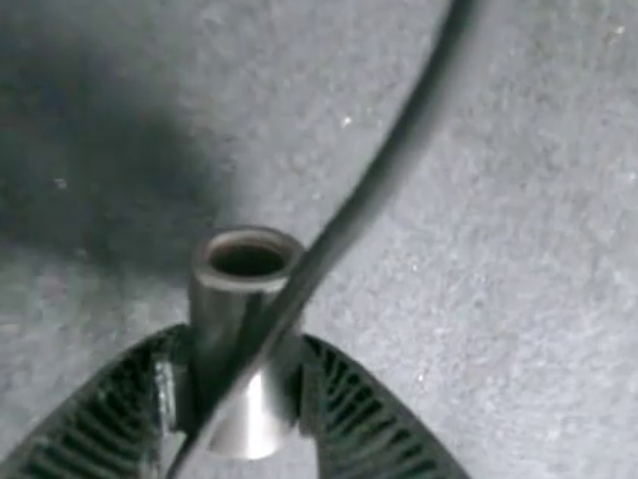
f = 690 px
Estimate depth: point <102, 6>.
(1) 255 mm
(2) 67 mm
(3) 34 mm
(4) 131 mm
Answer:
4
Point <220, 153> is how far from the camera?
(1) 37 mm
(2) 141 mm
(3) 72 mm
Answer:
2
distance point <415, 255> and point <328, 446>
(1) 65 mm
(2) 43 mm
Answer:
1
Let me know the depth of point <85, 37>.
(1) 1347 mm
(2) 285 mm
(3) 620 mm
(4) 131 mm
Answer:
4
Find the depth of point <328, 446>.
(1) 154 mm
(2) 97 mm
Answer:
2
